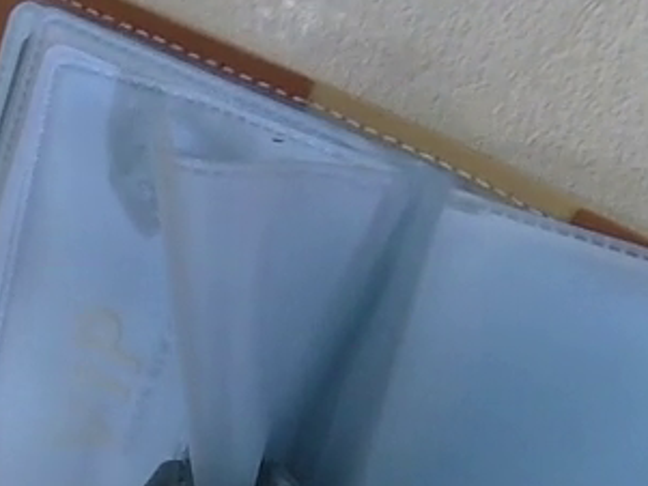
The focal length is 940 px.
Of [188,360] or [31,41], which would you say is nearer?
[188,360]

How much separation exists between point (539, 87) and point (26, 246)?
3.19 inches

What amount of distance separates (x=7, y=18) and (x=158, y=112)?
0.114ft

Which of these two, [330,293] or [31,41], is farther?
[31,41]

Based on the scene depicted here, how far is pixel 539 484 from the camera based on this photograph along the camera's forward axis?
0.424 feet

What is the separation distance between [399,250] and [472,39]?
3.2 centimetres

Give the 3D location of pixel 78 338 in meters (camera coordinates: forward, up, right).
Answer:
(0.145, -0.015, -0.039)

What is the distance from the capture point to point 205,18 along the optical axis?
0.480 feet

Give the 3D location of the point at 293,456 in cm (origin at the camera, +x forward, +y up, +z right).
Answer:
(13.4, -3.1, -0.5)

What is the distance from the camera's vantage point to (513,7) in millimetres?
135

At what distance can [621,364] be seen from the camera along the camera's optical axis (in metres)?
0.125

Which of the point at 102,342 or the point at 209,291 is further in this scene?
the point at 102,342

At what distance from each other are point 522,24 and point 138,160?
58 millimetres

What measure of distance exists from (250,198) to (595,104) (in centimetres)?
5.0

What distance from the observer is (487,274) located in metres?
0.128

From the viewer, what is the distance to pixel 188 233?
12.3cm

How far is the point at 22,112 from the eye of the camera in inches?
5.87

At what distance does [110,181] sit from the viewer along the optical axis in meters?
0.141

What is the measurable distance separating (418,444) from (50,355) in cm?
6.0

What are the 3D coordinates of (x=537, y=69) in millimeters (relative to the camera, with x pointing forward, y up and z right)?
(136, 24, 29)

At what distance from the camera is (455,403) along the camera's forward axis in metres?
0.131
